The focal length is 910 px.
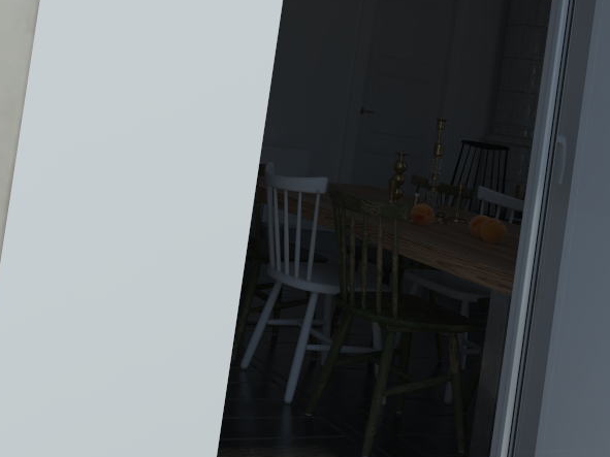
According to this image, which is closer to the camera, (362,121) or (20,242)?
(20,242)

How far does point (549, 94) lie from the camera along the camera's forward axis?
7.67ft

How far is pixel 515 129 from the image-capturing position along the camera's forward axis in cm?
860

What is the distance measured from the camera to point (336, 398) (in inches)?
144

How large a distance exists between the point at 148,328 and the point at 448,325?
2.12m

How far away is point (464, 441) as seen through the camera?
333 cm

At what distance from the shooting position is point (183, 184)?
1143 millimetres

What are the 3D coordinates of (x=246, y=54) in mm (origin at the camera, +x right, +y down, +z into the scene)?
(-74, -222, 1150)

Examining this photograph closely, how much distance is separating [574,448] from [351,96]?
9240 mm

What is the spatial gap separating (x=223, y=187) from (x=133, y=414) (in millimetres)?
300

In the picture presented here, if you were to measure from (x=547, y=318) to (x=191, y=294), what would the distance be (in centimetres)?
1489

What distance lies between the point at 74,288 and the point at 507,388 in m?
1.58

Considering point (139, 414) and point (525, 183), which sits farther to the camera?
point (525, 183)

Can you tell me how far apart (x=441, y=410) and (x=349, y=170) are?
4746mm

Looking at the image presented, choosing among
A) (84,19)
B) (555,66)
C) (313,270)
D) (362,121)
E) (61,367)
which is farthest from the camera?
(362,121)

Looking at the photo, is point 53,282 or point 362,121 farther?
point 362,121

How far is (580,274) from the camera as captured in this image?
15.7 meters

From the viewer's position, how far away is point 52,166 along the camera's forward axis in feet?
3.47

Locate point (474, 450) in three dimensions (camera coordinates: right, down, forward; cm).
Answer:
(53, 69, 311)

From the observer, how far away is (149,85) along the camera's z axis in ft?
3.59

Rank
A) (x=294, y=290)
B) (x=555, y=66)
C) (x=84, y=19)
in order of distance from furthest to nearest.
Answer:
(x=294, y=290) > (x=555, y=66) > (x=84, y=19)

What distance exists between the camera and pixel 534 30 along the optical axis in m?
8.46

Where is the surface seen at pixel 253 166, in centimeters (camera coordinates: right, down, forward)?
(-7, -8, 119)
